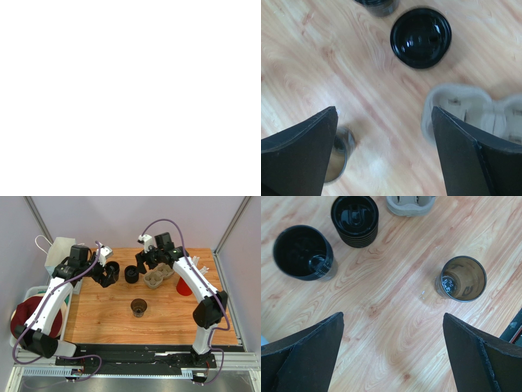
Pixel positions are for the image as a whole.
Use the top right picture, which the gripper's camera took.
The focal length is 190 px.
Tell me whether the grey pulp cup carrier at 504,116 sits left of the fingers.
No.
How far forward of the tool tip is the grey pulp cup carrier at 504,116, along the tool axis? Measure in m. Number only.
0.069
